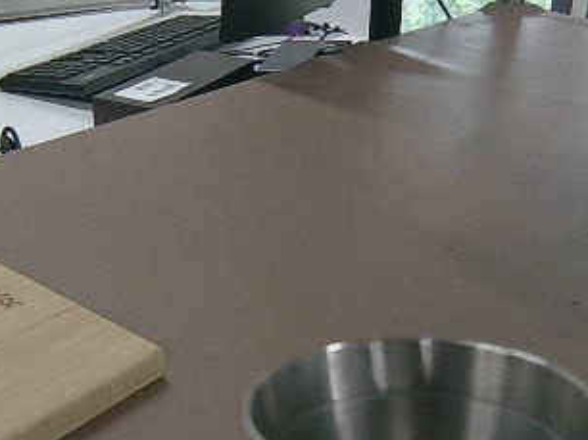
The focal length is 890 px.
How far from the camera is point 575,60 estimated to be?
125.6 centimetres

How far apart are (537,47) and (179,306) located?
3.035 feet

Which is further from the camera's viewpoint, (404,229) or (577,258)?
(404,229)

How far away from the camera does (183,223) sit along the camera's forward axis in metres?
0.717

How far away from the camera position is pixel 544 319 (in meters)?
0.571

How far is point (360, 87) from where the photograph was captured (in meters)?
1.123

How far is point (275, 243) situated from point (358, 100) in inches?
16.57

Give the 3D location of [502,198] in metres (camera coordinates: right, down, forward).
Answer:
(0.180, -0.018, 0.764)

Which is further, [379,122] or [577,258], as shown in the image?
[379,122]

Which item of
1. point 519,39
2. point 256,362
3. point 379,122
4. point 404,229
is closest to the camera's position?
point 256,362

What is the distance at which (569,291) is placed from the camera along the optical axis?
1.993 ft

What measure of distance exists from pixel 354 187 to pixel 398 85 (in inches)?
14.98

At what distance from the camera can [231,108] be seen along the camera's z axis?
102.8cm

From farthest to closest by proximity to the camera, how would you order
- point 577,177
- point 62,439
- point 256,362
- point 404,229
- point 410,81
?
point 410,81 > point 577,177 > point 404,229 > point 256,362 > point 62,439

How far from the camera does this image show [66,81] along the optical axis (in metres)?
1.189

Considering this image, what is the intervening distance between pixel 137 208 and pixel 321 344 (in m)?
0.257

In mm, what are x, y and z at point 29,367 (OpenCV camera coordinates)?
(-143, 80, 492)

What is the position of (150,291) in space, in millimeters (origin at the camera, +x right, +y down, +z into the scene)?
(-97, 48, 613)

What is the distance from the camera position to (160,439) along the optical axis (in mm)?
462

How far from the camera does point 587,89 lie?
1105mm

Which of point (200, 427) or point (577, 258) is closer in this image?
point (200, 427)

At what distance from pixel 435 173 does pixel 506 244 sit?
6.37 inches
